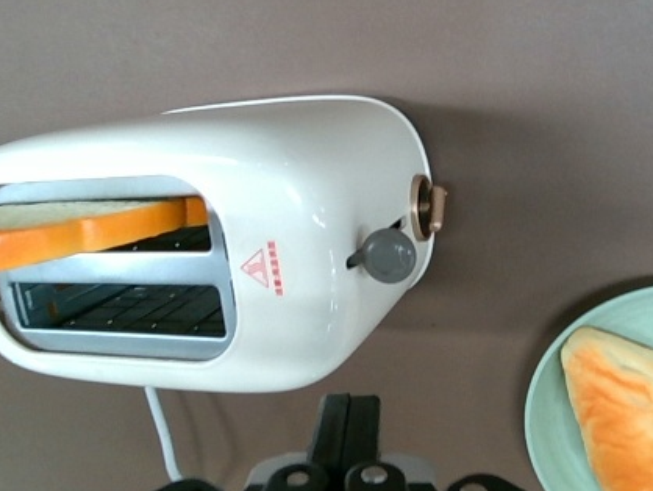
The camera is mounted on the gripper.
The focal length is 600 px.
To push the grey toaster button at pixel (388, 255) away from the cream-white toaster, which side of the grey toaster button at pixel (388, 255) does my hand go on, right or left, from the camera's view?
Left.
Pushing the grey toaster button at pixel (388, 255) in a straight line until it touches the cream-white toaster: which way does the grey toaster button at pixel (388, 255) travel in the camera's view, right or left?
Left.
